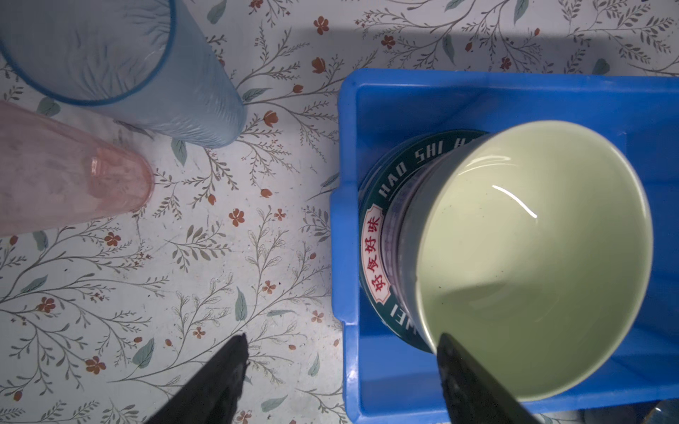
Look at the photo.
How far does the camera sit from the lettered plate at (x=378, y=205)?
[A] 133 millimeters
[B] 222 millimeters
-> [B]
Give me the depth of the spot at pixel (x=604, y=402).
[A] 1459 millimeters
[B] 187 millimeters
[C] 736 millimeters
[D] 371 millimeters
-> [B]
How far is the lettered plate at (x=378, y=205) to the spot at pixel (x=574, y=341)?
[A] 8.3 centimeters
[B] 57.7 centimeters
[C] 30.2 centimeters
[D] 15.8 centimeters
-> [D]
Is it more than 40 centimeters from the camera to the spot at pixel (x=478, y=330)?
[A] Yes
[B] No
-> [B]
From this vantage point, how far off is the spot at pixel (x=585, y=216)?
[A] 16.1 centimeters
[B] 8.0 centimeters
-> [A]
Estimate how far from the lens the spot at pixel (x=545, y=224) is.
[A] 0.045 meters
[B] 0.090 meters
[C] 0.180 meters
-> [C]
